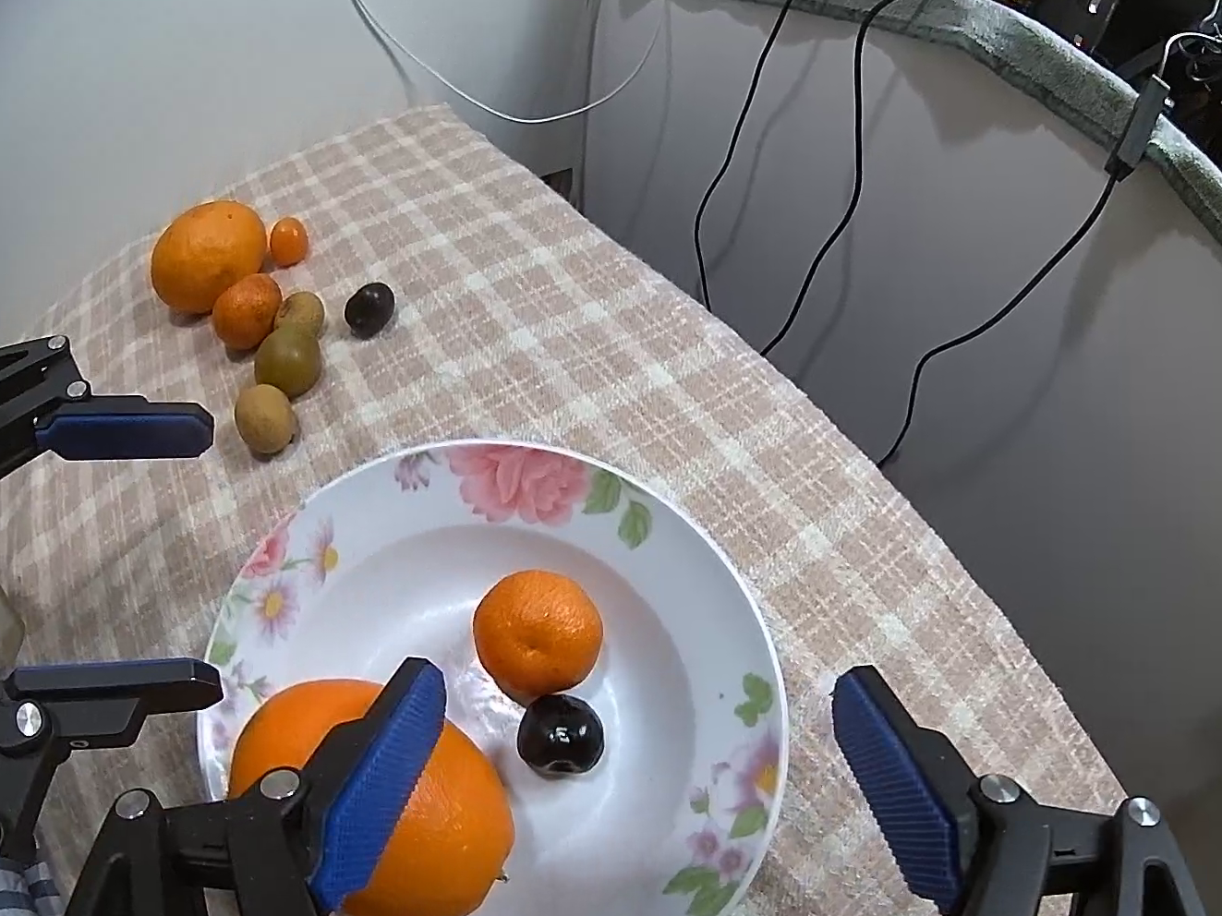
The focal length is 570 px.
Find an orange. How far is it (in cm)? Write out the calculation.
Pixel: (536, 628)
Edges: (477, 649), (600, 615)
Apparent size = sqrt((600 - 477)**2 + (649 - 615)**2) = 128 px
Physical size ~ 3.7 cm
Distance from the camera = focal length * physical size / apparent size = 570 * 3.7 / 128 = 16.5 cm
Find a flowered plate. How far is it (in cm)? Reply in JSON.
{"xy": [628, 861], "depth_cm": 14.6}
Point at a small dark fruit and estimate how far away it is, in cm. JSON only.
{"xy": [562, 736], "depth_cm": 15.2}
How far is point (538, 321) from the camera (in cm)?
25.8
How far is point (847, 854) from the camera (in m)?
0.165
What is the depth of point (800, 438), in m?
0.243
